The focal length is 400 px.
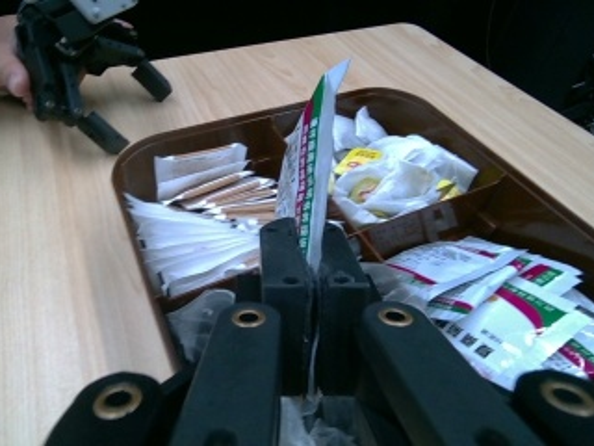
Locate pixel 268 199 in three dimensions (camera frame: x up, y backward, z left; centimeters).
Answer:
(1.6, -28.2, 2.1)

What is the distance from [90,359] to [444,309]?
0.206m

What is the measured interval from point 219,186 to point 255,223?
5.9 cm

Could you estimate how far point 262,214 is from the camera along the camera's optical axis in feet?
0.858

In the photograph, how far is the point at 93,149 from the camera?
35.6 centimetres

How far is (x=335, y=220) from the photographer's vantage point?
10.21 inches

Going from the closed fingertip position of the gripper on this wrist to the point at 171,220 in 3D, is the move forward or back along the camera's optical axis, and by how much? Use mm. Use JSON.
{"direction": "forward", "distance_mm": 126}

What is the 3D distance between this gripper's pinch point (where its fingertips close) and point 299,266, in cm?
2.9

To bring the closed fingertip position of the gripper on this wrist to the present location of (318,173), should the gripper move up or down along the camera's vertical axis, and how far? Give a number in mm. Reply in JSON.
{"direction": "up", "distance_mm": 18}

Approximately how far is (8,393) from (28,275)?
81 mm

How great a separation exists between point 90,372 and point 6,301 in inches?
3.20

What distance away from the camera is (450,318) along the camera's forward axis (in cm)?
22.0

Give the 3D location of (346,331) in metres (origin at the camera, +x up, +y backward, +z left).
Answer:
(-0.021, -0.079, -0.009)

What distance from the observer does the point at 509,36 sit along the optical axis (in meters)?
1.416

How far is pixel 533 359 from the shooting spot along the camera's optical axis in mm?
209

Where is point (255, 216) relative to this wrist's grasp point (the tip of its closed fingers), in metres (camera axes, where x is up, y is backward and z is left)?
(0.011, -0.143, 0.027)

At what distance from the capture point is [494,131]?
436 mm

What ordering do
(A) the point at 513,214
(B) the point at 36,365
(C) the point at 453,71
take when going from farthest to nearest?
(C) the point at 453,71, (A) the point at 513,214, (B) the point at 36,365

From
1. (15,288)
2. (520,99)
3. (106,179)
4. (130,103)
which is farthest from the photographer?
(520,99)

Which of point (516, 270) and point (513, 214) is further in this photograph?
point (513, 214)

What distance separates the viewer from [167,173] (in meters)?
0.282

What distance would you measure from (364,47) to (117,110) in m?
0.332

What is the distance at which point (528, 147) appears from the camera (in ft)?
1.382

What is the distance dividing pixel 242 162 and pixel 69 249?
5.55 inches

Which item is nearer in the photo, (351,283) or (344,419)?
(351,283)

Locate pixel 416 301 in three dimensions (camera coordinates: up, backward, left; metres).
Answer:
(-0.041, -0.214, -0.061)

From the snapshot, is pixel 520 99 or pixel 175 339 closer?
pixel 175 339
